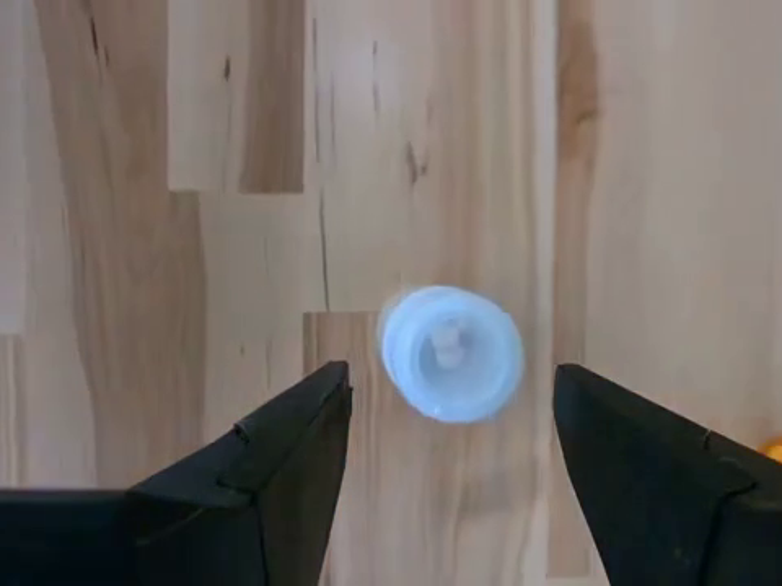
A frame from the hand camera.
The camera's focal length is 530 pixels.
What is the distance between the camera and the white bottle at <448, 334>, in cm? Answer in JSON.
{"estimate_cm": 18.4}

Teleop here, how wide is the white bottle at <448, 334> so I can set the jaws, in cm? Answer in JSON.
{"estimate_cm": 5.0}

